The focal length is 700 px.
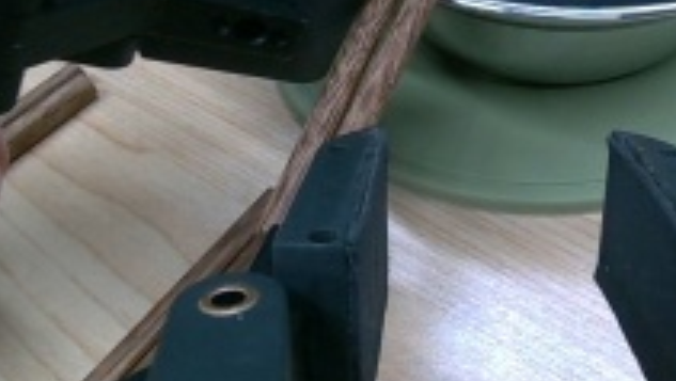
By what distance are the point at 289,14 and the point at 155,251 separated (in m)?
0.08

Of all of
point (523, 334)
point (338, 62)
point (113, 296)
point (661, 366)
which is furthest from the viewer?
point (113, 296)

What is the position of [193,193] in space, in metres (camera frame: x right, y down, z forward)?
(-0.035, 0.001, 0.182)

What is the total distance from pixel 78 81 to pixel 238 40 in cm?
10.6

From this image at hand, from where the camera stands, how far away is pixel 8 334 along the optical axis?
16.5cm

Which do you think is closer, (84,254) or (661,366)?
(661,366)

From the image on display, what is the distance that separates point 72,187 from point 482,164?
10.5cm

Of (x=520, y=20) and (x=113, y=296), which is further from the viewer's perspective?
(x=113, y=296)

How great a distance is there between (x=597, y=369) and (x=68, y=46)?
4.33 inches

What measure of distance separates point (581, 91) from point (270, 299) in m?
0.13

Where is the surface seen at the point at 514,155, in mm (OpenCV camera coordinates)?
(44, -9, 168)

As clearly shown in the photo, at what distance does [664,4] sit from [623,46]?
2.8 cm

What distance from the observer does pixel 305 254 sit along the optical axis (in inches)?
2.72

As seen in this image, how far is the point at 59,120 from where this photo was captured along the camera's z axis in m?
0.20

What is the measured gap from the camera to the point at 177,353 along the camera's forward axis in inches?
2.46

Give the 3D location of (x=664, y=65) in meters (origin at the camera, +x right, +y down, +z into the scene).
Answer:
(0.088, -0.034, 0.176)

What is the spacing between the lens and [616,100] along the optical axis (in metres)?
0.17

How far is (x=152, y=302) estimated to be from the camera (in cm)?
16.3

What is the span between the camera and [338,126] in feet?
0.38

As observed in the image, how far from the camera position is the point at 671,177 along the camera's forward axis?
0.07 m

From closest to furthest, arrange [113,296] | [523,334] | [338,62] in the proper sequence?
1. [338,62]
2. [523,334]
3. [113,296]

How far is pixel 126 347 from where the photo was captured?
0.14 metres
